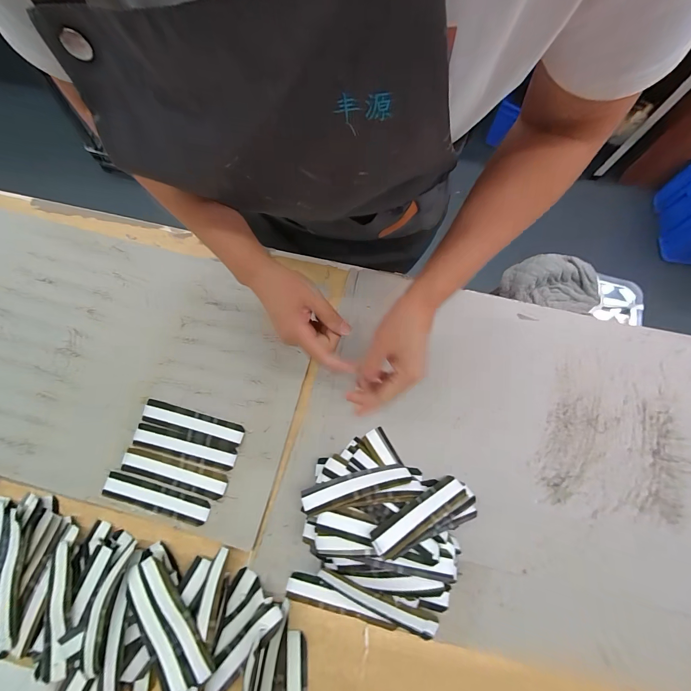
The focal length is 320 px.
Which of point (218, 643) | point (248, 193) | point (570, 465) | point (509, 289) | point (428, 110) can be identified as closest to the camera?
point (428, 110)

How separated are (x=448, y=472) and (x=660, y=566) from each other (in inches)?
10.94

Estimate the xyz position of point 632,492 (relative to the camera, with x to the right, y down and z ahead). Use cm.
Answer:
(38.0, 19.5, 42.7)

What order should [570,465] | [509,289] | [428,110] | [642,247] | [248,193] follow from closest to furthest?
[428,110]
[248,193]
[570,465]
[509,289]
[642,247]

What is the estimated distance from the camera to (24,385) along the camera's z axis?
445 millimetres

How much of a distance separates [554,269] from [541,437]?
0.52m

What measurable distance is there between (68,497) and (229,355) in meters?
0.27

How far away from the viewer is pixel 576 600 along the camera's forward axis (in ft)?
1.29

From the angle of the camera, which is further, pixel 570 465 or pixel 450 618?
pixel 570 465

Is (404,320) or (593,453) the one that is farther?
(593,453)

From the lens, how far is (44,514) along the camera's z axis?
405 mm

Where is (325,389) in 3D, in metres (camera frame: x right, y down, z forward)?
(-0.029, 0.062, 0.460)

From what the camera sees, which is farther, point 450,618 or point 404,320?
point 450,618

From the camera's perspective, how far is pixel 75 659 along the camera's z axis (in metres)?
0.36

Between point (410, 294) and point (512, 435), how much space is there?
0.27 meters

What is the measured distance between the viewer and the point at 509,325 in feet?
1.59

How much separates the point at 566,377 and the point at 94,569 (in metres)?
0.66

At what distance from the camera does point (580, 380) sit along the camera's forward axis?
46.3 centimetres

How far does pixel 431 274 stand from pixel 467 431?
0.814 ft

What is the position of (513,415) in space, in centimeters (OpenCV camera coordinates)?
(23.6, 9.8, 45.2)

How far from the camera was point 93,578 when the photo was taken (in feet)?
1.26

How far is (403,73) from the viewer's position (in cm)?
18.0

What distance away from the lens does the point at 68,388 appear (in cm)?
45.2
